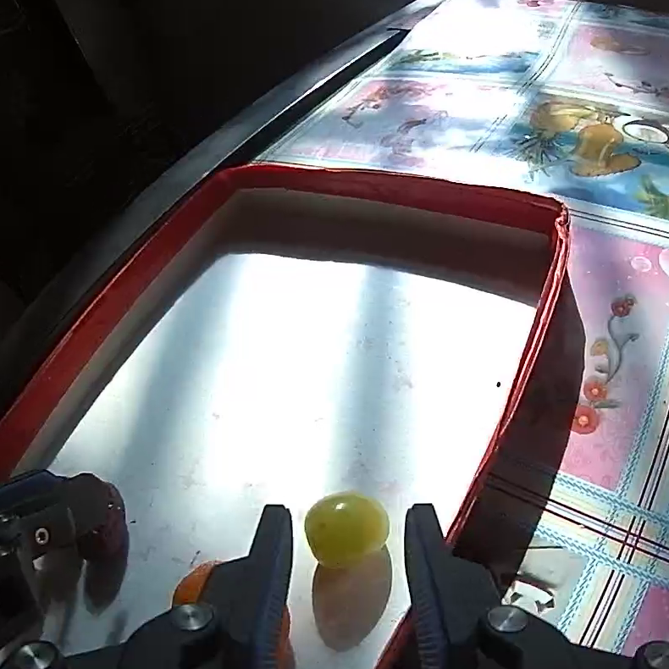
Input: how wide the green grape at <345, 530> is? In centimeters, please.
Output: Approx. 2.5 centimeters
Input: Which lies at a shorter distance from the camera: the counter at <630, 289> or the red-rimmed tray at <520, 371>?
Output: The red-rimmed tray
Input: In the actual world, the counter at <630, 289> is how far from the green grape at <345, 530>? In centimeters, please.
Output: Approx. 15.8 centimeters
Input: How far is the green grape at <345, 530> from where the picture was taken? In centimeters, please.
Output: Approx. 15.2 centimeters
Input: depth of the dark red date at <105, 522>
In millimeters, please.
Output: Approx. 171 millimeters
